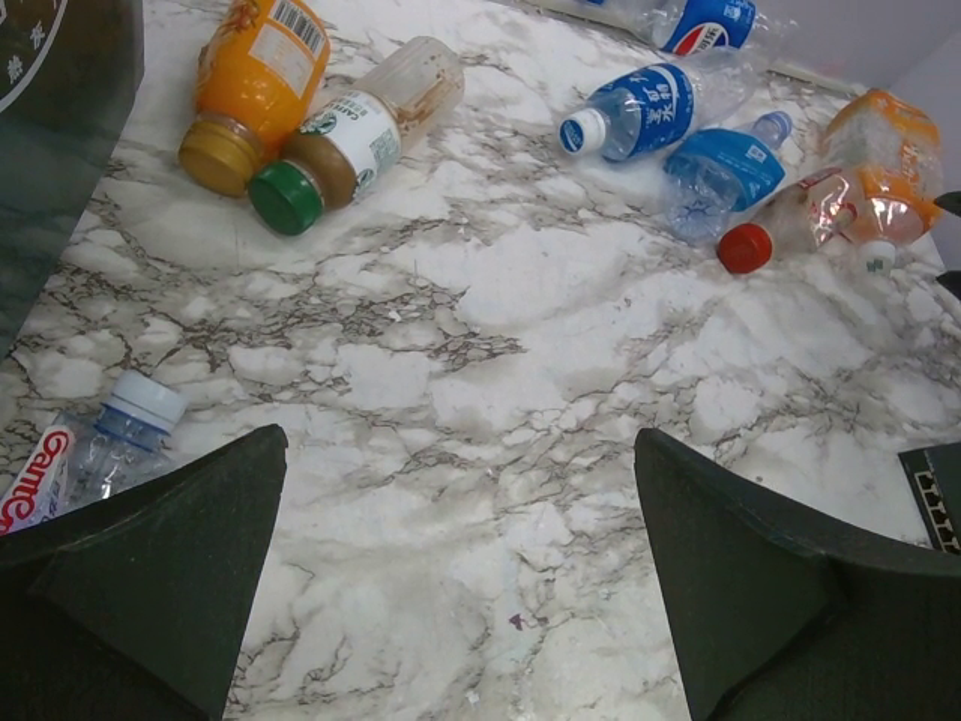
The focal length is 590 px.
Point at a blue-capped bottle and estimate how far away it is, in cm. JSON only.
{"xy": [723, 171], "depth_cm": 47.0}
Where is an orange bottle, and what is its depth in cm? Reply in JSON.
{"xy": [265, 56], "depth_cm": 32.8}
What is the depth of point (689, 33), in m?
0.565
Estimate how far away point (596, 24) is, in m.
0.557
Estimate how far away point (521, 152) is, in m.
0.462
